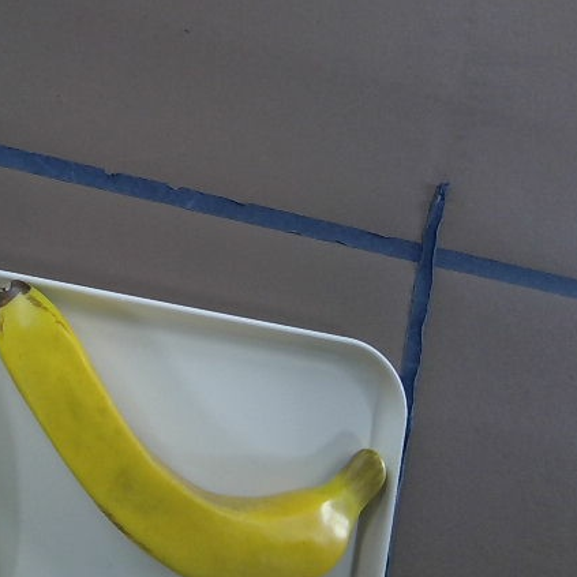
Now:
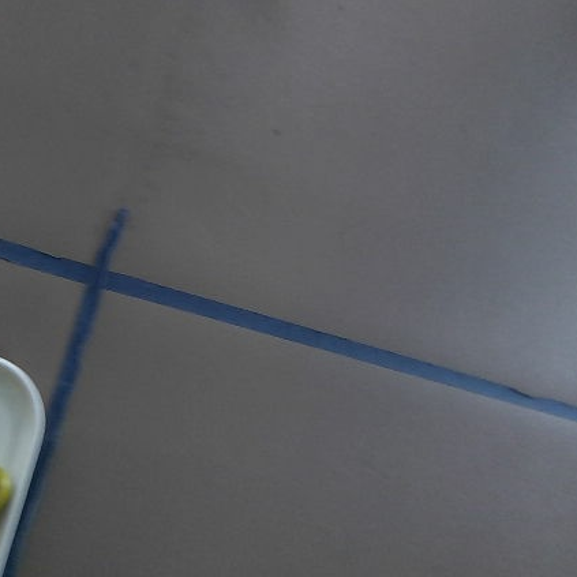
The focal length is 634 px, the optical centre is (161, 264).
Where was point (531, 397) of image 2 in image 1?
out of view
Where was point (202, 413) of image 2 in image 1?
[546, 389]
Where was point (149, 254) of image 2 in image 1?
[474, 227]
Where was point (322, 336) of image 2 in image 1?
out of view
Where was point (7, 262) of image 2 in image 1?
[341, 245]
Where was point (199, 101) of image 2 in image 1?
[505, 66]
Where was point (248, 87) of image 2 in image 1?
[551, 47]
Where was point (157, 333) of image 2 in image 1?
[492, 308]
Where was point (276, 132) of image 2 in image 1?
out of view
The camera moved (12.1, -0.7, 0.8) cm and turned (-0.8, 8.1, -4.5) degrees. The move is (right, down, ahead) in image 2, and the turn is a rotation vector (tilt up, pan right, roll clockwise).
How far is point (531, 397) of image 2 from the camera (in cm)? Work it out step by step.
Match in image 1: out of view, so can't triangulate
Estimated depth ≈ 40.4 cm
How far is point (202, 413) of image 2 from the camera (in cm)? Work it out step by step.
Match in image 1: (546, 389)
Lens distortion: small
Corrected for the turn = (546, 389) rotated by (0.8, -8.1, 4.5) degrees = (422, 396)
Shift in x = 422 - 202 = 220 px
Pixels from centre = 422 - 161 = 261 px
Depth = (focal length × move right - pixels from centre × move ahead) / shift = (634 × 12.1 - 261 × 0.8) / 220 = (7671.4 - 208.8) / 220 = 7462.6 / 220 = 33.9 cm
